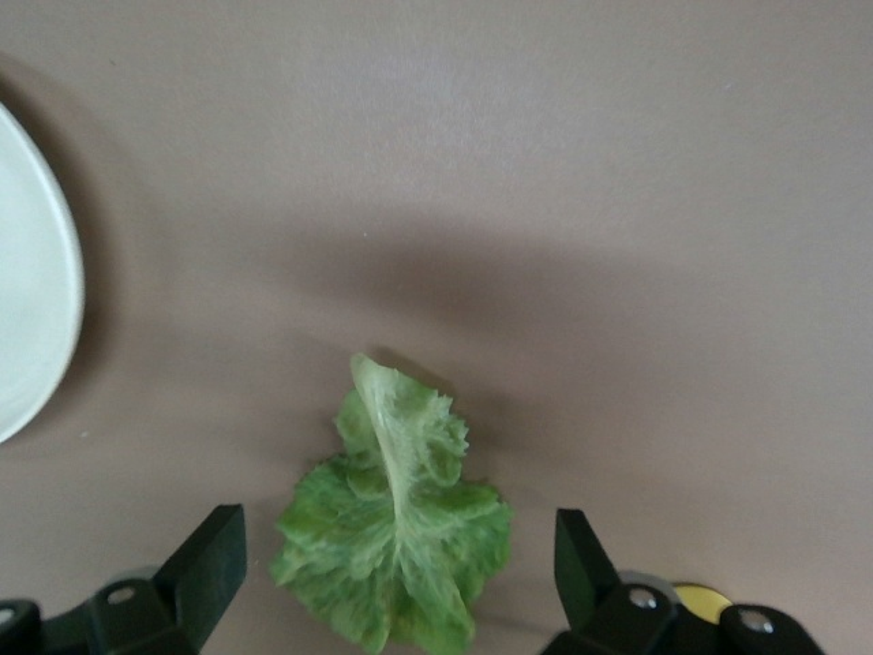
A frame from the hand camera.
the 3d offset from hand to the lettuce leaf near (x=396, y=542) in hand frame
Give it in centimeters. Round it.
=> Left: 1 cm, down: 6 cm, forward: 9 cm
